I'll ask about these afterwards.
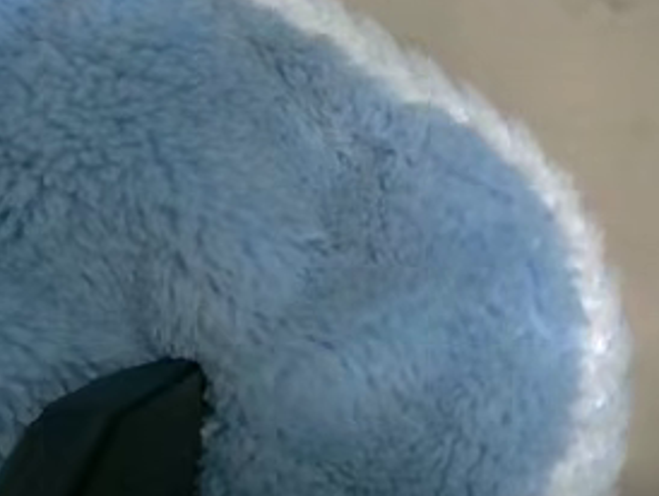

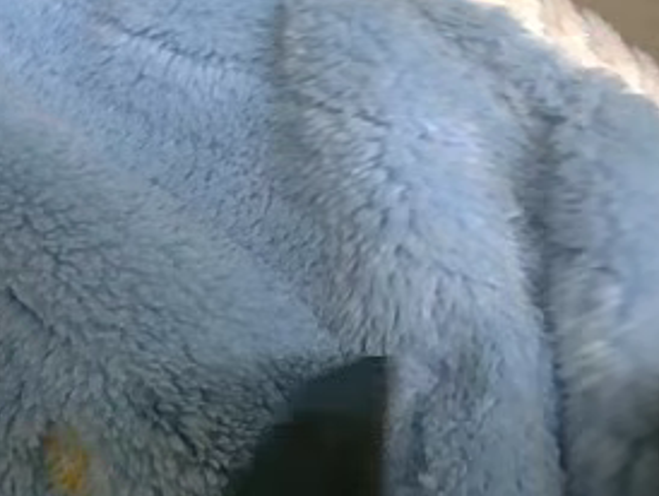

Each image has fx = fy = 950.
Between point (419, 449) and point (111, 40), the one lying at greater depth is point (111, 40).
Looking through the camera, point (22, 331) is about 11 centimetres away.
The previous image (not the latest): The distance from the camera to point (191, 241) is 9 centimetres.
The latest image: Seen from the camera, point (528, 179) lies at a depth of 11 centimetres.
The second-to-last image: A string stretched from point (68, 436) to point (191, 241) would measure 3 centimetres.
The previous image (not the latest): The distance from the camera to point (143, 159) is 10 centimetres.
